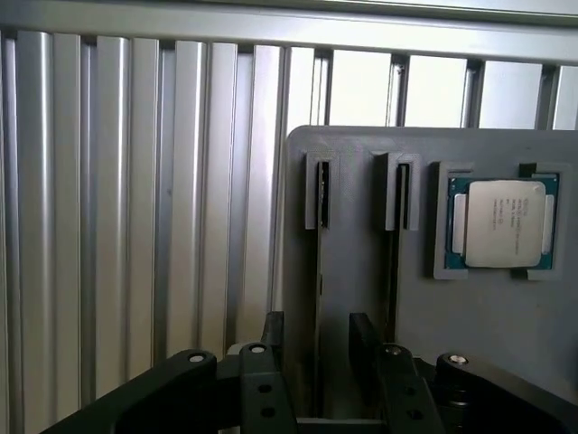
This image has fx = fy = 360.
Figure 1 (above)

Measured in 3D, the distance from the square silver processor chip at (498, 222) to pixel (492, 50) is 9.0 centimeters.
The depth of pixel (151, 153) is 18.7 centimeters.
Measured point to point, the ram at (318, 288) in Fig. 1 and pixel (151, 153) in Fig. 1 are 11.2 centimeters apart.
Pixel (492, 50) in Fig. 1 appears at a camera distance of 18.2 centimeters.
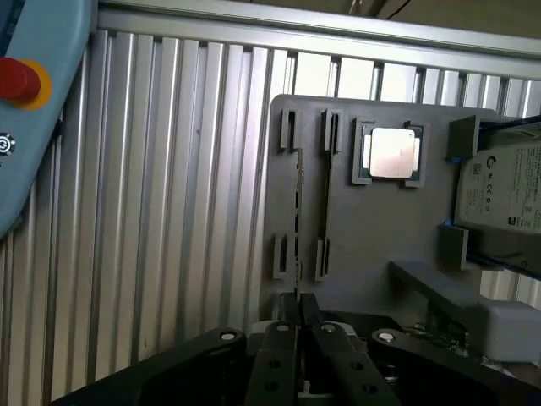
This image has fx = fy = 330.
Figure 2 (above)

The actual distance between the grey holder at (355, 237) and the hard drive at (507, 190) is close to 12.0 centimeters.
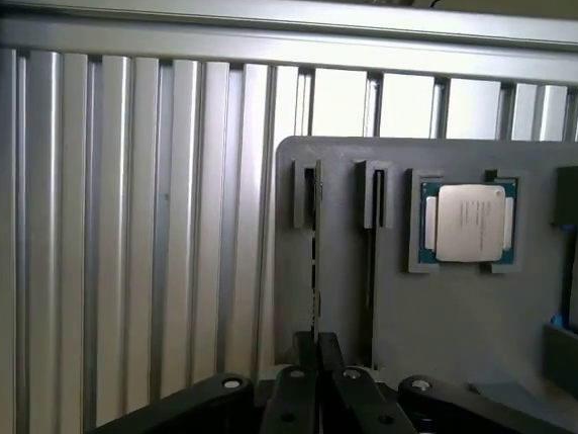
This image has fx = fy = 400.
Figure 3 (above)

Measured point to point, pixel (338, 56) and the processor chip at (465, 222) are 11.6 centimeters apart.
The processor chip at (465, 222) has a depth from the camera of 21.5 centimeters.
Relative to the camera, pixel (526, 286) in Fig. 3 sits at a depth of 23.2 centimeters.
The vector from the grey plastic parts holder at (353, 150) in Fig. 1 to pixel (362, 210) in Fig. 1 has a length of 3.0 centimeters.
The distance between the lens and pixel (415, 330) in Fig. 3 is 23.0 centimeters.
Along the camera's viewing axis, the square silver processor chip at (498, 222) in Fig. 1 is 16.8 centimeters out.
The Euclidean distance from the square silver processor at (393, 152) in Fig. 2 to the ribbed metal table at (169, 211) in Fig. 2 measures 20.4 centimeters.
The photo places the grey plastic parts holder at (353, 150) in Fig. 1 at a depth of 17.8 centimeters.
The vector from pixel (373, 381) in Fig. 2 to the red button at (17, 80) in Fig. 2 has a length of 28.4 centimeters.
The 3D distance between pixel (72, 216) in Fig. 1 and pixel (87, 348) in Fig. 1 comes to 7.4 centimeters.
